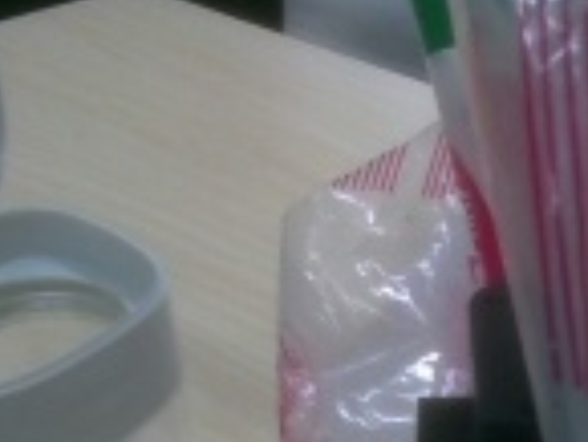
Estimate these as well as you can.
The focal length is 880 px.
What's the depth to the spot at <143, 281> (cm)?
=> ~26.3 cm
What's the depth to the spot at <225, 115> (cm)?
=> ~58.2 cm
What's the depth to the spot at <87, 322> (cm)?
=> ~28.7 cm
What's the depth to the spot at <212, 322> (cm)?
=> ~40.8 cm
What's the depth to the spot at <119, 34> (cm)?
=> ~68.9 cm
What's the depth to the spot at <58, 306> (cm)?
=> ~28.7 cm
